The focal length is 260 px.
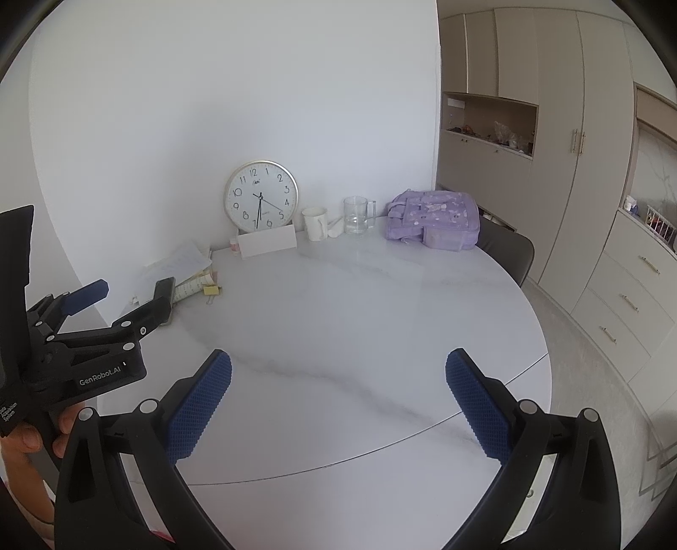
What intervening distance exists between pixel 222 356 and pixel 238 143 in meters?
0.81

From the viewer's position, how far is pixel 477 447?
0.34m

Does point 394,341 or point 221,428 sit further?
point 394,341

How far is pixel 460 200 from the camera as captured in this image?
865mm

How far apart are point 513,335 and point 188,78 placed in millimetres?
1150

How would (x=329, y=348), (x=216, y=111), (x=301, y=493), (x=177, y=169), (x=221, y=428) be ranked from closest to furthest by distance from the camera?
(x=301, y=493) → (x=221, y=428) → (x=329, y=348) → (x=216, y=111) → (x=177, y=169)

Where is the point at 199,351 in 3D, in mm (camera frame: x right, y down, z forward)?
(-324, 171, 537)

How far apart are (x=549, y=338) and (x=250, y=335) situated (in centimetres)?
182.3

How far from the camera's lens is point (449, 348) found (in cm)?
51.8

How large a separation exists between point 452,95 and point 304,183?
7.582ft

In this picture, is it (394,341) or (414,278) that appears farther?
(414,278)

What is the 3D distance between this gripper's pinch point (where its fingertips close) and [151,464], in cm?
10.1

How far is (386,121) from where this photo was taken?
2.689ft

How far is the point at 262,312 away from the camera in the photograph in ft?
2.08

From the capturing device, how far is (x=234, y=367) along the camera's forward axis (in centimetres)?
50.6

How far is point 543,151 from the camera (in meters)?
1.27

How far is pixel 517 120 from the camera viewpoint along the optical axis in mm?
1485

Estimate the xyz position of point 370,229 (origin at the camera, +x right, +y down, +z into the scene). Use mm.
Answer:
(119, -182, 942)

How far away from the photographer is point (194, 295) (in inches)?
27.35

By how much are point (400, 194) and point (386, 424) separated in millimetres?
883

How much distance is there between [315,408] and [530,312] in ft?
1.99

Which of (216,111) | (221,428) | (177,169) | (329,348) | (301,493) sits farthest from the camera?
(177,169)

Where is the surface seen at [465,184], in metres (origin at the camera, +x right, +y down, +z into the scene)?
(1.265, -0.933, 2.238)

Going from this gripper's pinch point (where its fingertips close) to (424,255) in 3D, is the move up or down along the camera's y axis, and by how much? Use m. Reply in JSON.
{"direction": "up", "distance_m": 0.111}

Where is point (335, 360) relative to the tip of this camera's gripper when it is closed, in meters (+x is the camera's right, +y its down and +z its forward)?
(-0.005, 0.129, 0.388)

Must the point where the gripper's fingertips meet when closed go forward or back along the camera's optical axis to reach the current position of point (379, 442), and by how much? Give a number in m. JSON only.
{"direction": "forward", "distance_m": 0.245}

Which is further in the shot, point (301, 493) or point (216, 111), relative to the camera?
point (216, 111)
